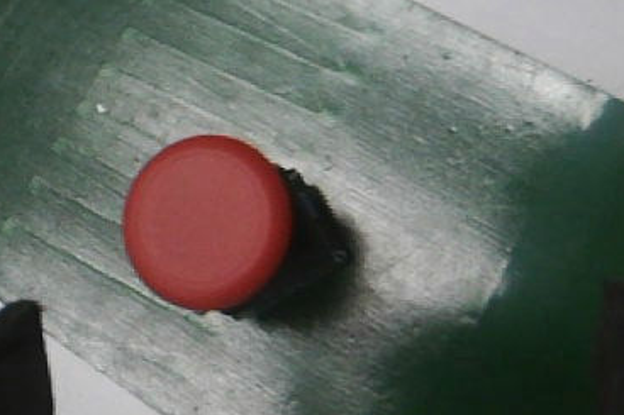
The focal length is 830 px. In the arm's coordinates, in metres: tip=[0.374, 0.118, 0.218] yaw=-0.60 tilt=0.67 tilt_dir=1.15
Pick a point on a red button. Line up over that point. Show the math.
Red button: pixel (207, 214)
Where the gripper would land: (395, 368)
Offset right in the image ≈ -0.033 m
Offset up in the image ≈ 0.030 m
Image right, in the arm's axes = (cos(yaw), sin(yaw)) = (cos(-0.60), sin(-0.60)) = (0.825, -0.565)
Image up, in the arm's axes = (-sin(yaw), cos(yaw)) = (0.565, 0.825)
Move = offset right * image right + offset up * image up = -0.033 * (0.825, -0.565) + 0.030 * (0.565, 0.825) = (-0.010, 0.043) m
Target = tip + move = (0.374, 0.118) + (-0.010, 0.043) = (0.364, 0.161) m
Distance to move = sqrt((-0.010)^2 + 0.043^2) = 0.044 m
Already lined up (within 0.02 m)? 0.044 >= 0.02, so no
